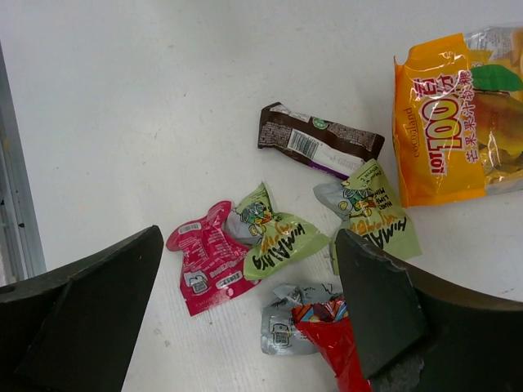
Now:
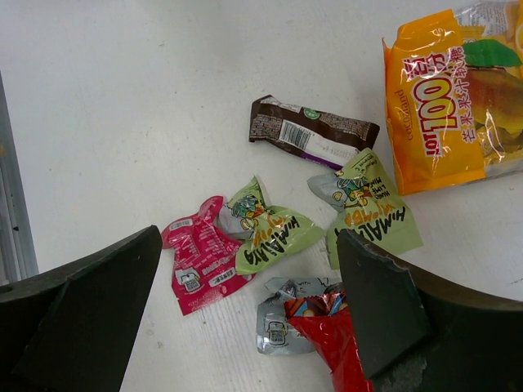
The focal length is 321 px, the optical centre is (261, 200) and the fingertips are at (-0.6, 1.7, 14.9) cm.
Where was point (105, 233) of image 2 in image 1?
[113, 234]
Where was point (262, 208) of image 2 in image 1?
[270, 215]
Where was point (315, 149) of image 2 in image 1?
[322, 159]
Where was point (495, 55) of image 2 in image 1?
[501, 79]
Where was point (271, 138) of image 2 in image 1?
[279, 146]
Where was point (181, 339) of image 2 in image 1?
[187, 338]
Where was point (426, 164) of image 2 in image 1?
[430, 181]
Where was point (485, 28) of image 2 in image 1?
[492, 52]
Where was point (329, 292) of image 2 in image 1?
[334, 300]
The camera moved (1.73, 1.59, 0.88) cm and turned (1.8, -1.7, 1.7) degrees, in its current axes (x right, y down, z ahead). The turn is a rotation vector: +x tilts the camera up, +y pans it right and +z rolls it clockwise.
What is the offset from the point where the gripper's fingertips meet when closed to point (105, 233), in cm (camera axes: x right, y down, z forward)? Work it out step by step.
Same point in image 1: (113, 234)
Lens distortion: small
Without the rotation = (113, 234) rotated by (-1.8, 1.7, -1.7) degrees = (125, 248)
Shift in x = 125 - 105 = 20 px
Pixels from centre = 125 - 261 = -136 px
Depth = (focal length * move right - pixels from centre * move ahead) / shift = (321 * 1.73 - (-136) * 0.88) / 20 = (555.33 - (-119.68)) / 20 = 675.01 / 20 = 33.8 cm
Right of the camera ≈ -16.7 cm
Down from the camera ≈ 3.4 cm
From the fingertips = (right, down, depth) - fingertips = (-16.7, 3.4, 33.8) - (-0.6, 1.7, 14.9) = (-16.1, 1.7, 18.9) cm
Is that point where the fingertips would close? no
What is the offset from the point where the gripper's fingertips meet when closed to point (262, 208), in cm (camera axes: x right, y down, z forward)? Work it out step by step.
Same point in image 1: (270, 215)
Lens distortion: small
Without the rotation = (270, 215) rotated by (-1.8, 1.7, -1.7) degrees = (280, 225)
Shift in x = 280 - 262 = 18 px
Pixels from centre = 280 - 261 = 19 px
Depth = (focal length * move right - pixels from centre * move ahead) / shift = (321 * 1.73 - 19 * 0.88) / 18 = (555.33 - 16.72) / 18 = 538.61 / 18 = 29.9 cm
Right of the camera = (x - centre x) * depth / focal length = (262 - 261) * 29.9 / 321 = 0.1 cm
Down from the camera = (y - centre y) * depth / focal length = (208 - 200) * 29.9 / 321 = 0.7 cm
From the fingertips = (right, down, depth) - fingertips = (0.1, 0.7, 29.9) - (-0.6, 1.7, 14.9) = (0.7, -1.0, 15.0) cm
Is that point where the fingertips would close? no
